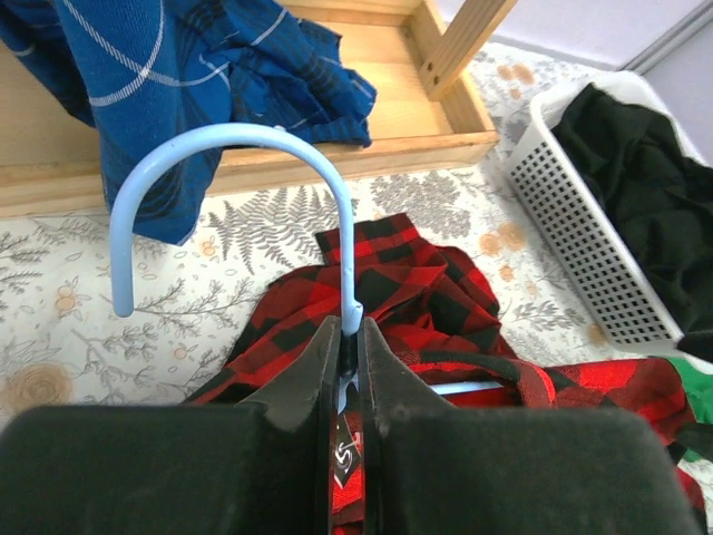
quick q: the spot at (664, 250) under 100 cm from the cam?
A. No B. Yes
B

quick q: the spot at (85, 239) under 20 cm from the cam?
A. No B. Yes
A

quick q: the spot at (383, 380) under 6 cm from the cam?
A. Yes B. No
B

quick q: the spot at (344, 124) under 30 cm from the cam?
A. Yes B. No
B

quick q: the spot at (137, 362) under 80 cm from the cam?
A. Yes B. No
A

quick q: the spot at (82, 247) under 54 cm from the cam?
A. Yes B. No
A

